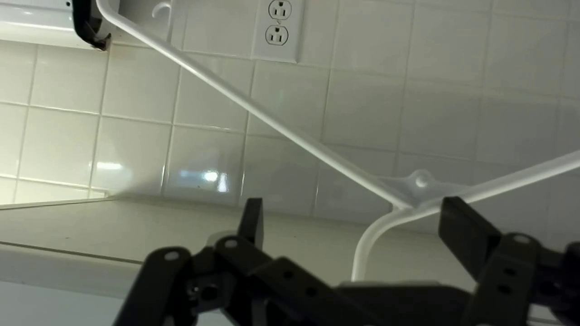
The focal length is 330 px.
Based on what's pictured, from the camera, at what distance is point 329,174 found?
1.640ft

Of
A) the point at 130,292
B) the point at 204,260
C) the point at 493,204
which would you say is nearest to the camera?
the point at 130,292

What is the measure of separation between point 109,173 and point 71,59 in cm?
19.0

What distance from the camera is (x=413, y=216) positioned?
0.551 ft

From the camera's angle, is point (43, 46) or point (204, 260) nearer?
point (204, 260)

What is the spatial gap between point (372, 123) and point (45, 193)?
51.3 centimetres

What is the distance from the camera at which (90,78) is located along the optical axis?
1.694 feet

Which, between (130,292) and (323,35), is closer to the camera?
(130,292)

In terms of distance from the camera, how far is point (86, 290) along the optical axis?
0.619 ft

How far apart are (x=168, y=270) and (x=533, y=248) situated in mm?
116

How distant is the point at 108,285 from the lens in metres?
0.19

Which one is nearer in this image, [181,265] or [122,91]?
[181,265]

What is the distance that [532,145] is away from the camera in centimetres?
49.3

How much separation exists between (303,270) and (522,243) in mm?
77

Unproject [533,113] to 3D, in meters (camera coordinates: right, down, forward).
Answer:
(0.358, -0.078, 0.494)

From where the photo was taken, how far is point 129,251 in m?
0.22

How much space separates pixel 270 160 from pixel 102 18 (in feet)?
0.99

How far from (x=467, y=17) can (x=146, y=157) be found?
1.754 ft

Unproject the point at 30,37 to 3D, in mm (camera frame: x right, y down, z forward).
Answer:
(-355, -174, 451)

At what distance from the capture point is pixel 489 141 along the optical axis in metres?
0.49

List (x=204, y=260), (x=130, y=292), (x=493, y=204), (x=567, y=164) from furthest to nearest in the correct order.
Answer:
(x=493, y=204) > (x=567, y=164) > (x=204, y=260) > (x=130, y=292)

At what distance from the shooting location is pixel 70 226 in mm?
279

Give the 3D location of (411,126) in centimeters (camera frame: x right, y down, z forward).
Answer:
(18.0, -5.9, 49.8)
